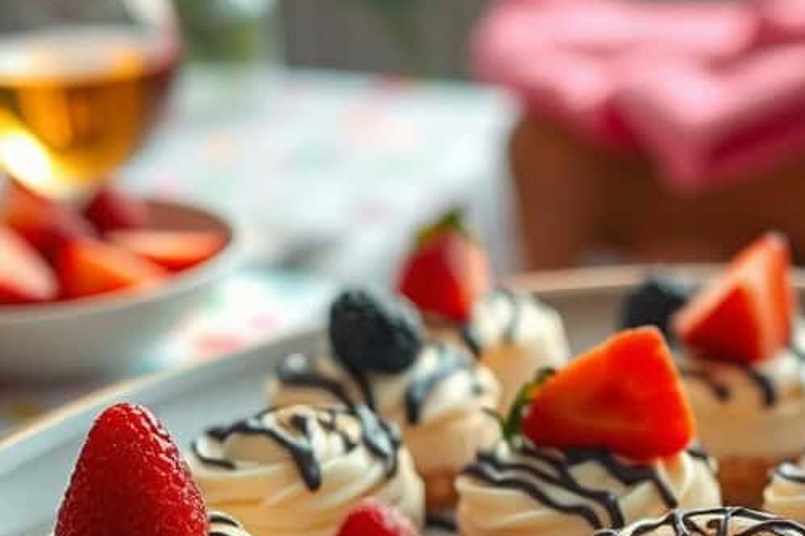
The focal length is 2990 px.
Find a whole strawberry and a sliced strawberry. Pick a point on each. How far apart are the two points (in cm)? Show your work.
Whole strawberry: at (129, 499), depth ≈ 48.7 cm
Sliced strawberry: at (613, 401), depth ≈ 54.2 cm
Gap in the image plane ≈ 8.4 cm
Depth gap = 54.2 − 48.7 = 5.5 cm
Distance = √(gap in the image plane² + depth gap²) = √(8.4² + 5.5²) = 10.0 cm
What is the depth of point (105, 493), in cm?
48.6
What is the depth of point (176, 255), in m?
0.679
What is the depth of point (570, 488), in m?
0.544
